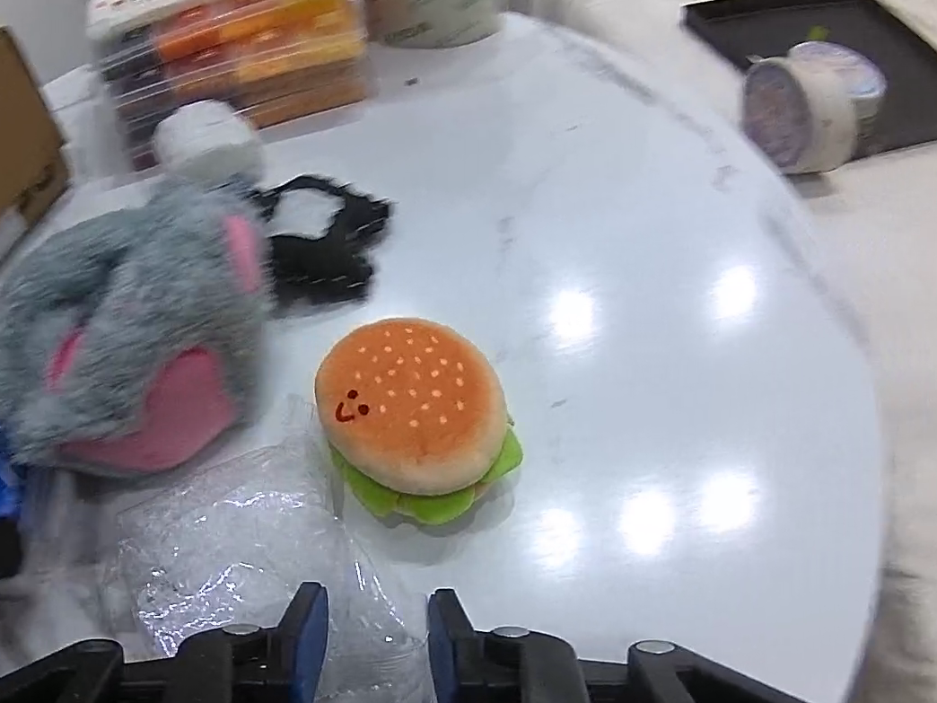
Q: Working left-to-right across the frame, which of the burger plush and the tape roll gets handled last, the tape roll or the burger plush?
A: the tape roll
Q: If this photo were rotated 90 degrees clockwise, would the tape roll be below or above the burger plush?
A: below
Q: Consider two claims. First: the burger plush is farther from the lens than the tape roll. Second: the tape roll is farther from the lens than the burger plush. Which one is correct, the second claim or the first claim?
A: the second claim
